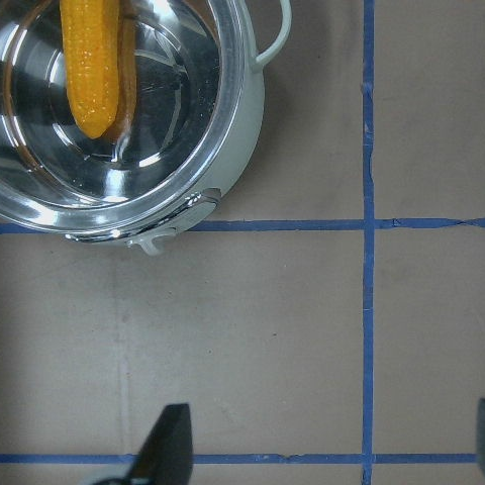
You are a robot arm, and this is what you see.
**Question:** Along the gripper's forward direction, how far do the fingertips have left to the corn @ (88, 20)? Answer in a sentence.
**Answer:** Projected onto the approach axis, the distance from the fingertips to the corn @ (88, 20) comes to 21.9 cm.

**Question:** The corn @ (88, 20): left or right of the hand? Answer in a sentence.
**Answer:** The lateral correction needed for the corn @ (88, 20) is to the left.

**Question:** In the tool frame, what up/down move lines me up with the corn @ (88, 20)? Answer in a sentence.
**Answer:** The up/down move of the end effector in its own frame that lines it up with the corn @ (88, 20) is 21.0 cm up.

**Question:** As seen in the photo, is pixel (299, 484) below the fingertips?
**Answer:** Yes.

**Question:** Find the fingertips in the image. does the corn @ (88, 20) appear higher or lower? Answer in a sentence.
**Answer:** The corn @ (88, 20) is higher in the image.

